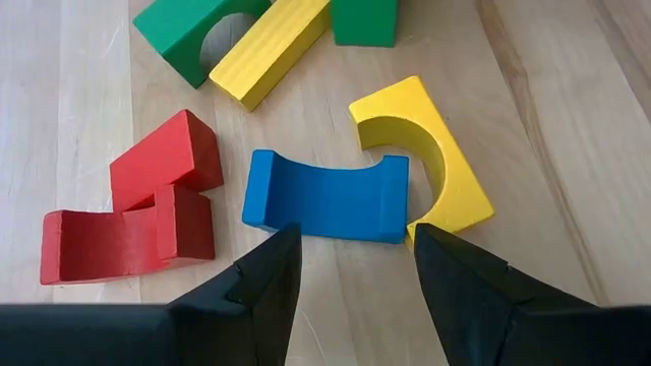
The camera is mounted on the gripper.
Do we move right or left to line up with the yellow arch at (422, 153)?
right

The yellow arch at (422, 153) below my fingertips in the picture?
no

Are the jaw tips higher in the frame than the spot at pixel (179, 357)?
yes

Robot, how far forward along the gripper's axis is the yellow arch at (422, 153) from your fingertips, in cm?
3.8

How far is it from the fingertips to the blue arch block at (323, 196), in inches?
1.3

